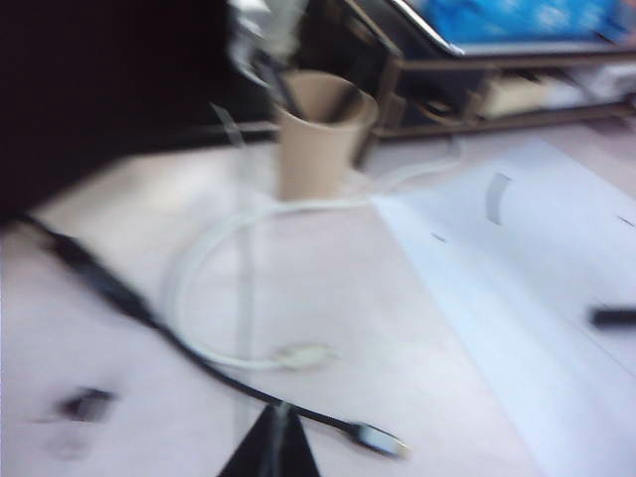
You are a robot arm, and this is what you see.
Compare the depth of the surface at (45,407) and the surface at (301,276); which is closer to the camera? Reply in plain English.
The surface at (45,407), by the look of it.

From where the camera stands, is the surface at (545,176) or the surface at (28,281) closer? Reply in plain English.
Looks like the surface at (28,281).

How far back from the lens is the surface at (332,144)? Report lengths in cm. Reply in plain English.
I'd say 32.5 cm.

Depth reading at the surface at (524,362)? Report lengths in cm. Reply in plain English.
Roughly 31.7 cm from the viewpoint.

